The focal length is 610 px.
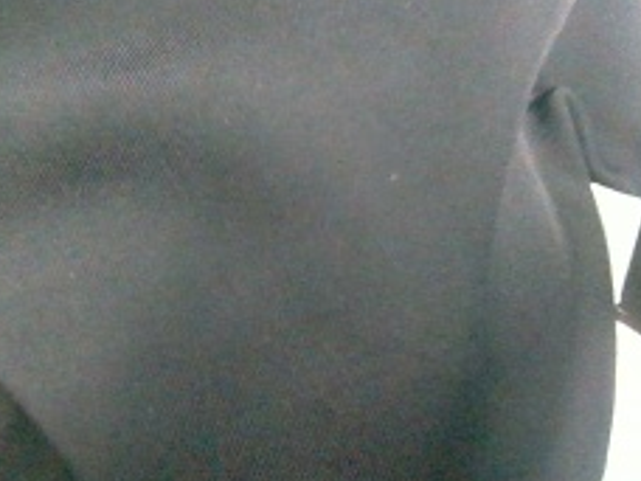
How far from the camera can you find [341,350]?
63mm

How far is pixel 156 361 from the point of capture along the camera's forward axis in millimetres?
59

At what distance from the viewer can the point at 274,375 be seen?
62 millimetres

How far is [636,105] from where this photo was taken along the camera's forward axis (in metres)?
0.104

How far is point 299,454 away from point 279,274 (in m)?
0.020

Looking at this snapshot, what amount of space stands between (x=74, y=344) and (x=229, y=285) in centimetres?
1.6

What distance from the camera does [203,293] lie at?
2.34 inches

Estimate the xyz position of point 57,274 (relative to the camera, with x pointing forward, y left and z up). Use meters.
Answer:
(0.057, 0.025, -0.003)

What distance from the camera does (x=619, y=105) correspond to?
4.06 inches

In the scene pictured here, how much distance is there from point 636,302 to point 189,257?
0.067 meters

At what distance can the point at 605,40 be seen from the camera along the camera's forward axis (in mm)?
103

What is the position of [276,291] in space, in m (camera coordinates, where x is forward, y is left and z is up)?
(0.061, 0.004, -0.005)

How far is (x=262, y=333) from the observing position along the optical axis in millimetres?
61

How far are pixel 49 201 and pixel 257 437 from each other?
0.032m

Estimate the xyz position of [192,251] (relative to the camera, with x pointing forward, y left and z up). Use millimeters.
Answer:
(59, 13, -1)

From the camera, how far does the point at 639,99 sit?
0.341 feet
